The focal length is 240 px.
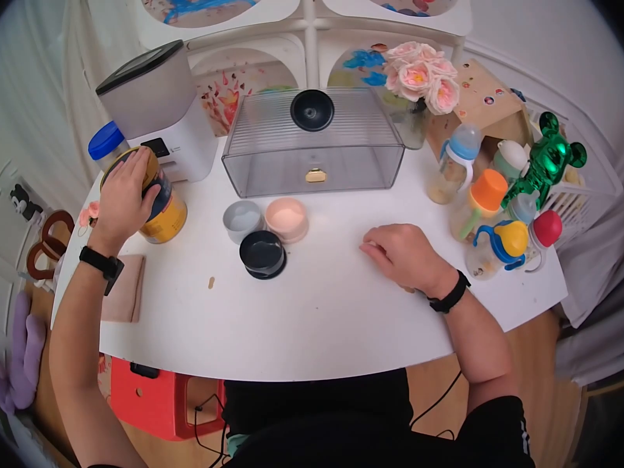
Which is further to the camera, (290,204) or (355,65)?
(355,65)

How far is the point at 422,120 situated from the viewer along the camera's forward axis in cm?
48.6

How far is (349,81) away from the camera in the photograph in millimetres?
632

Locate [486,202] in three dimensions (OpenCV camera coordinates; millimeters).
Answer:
(302, -50, 329)

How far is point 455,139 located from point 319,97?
257 millimetres

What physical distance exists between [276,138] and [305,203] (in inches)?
7.71

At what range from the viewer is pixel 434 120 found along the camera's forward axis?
0.53m

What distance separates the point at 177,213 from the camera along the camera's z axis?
0.43 metres

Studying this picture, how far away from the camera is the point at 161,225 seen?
15.96 inches

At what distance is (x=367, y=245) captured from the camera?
359mm

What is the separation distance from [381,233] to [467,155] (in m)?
0.22

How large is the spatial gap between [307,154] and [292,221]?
204 mm

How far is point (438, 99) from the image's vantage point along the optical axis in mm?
360

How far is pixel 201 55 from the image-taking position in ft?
1.56

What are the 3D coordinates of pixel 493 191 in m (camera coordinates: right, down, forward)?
(0.307, -0.067, 0.312)

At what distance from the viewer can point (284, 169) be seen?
0.52 m

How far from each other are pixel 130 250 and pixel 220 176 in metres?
0.28

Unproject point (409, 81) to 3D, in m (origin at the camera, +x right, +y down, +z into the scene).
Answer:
(0.192, -0.291, 0.366)

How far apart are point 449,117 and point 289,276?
518mm
